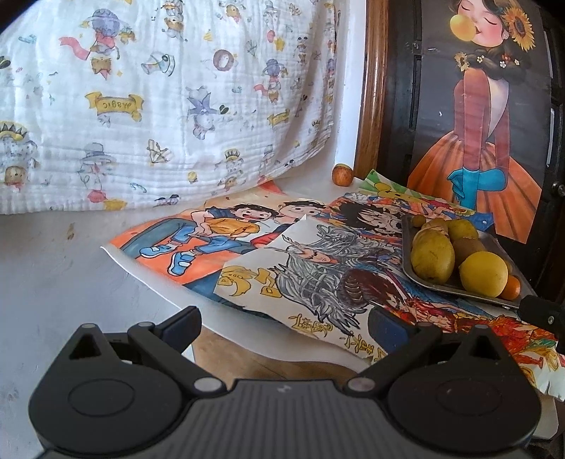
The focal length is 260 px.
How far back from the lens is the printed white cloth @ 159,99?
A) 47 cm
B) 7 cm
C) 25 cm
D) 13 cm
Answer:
C
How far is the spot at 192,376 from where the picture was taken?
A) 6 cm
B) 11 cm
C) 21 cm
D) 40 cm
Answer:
A
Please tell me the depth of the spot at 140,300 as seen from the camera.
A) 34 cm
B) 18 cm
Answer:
A
